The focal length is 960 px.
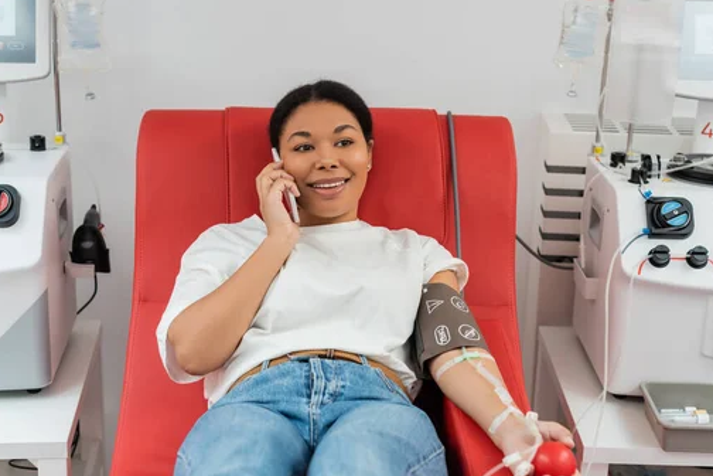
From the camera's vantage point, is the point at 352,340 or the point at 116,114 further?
the point at 116,114

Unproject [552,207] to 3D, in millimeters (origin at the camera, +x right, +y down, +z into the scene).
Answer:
(461, -71, 2261)

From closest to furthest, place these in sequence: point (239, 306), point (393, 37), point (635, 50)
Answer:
point (239, 306)
point (635, 50)
point (393, 37)

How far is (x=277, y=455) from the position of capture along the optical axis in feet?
4.67

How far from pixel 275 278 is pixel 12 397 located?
56 centimetres

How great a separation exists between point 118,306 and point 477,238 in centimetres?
102

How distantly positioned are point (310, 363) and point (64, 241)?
2.11ft

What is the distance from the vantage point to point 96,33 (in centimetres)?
205

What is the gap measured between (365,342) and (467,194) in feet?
1.40

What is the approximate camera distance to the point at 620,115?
1.98m

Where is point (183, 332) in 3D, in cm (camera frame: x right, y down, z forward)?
(-28, 15, 159)

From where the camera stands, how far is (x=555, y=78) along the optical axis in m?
2.33

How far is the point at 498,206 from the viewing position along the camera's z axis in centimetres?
193

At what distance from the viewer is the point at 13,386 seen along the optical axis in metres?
1.78

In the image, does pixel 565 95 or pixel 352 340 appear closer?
pixel 352 340

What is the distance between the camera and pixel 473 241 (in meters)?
1.93

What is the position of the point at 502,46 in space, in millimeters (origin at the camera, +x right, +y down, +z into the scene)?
(352, -460, 2317)

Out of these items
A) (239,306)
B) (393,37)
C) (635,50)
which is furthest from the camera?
(393,37)

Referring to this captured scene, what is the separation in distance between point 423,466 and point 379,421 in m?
0.10

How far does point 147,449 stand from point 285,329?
0.31 meters

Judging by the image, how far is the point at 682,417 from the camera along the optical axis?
1.74 metres

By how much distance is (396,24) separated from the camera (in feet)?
7.54

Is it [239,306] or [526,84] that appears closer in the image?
[239,306]
